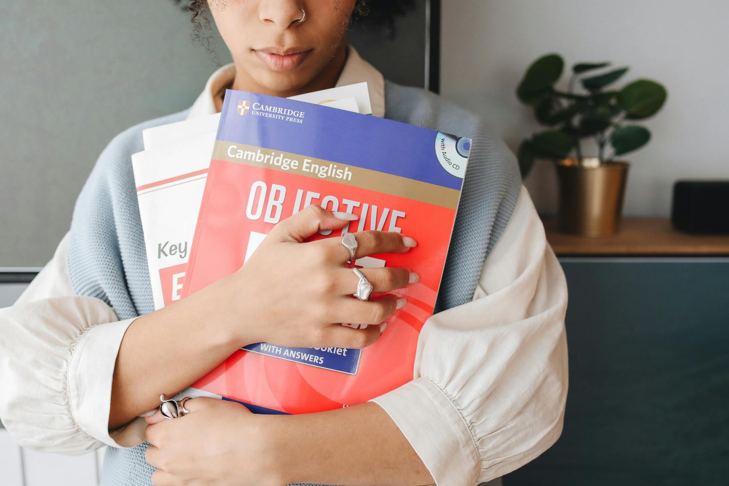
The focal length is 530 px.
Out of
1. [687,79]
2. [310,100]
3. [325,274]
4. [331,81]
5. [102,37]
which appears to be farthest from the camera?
[687,79]

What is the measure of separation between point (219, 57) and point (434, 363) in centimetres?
63

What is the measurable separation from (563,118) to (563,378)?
0.66 metres

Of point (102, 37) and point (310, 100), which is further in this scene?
point (102, 37)

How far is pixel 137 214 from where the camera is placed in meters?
0.67

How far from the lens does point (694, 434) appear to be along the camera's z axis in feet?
3.27

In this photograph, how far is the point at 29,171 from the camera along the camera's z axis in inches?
35.8

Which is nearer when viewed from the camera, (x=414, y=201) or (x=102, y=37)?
(x=414, y=201)

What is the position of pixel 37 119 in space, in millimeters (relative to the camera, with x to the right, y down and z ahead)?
(-559, -211, 897)

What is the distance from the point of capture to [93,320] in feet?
2.03

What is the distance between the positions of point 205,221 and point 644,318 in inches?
31.7

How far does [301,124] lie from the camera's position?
56 centimetres

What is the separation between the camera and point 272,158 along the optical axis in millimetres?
557

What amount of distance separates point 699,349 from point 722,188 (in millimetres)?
332

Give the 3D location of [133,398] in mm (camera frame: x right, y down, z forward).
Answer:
(-256, 173, 577)

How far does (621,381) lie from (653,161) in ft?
1.94

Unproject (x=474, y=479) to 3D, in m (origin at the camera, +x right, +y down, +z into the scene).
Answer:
(0.12, 0.25, 0.57)

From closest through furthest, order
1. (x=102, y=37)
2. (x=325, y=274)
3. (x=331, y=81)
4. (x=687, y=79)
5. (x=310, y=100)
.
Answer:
(x=325, y=274)
(x=310, y=100)
(x=331, y=81)
(x=102, y=37)
(x=687, y=79)

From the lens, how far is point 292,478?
534mm

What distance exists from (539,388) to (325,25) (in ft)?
1.53

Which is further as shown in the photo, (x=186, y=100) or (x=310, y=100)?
(x=186, y=100)

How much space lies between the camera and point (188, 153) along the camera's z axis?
602 mm

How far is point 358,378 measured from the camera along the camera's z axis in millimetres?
570
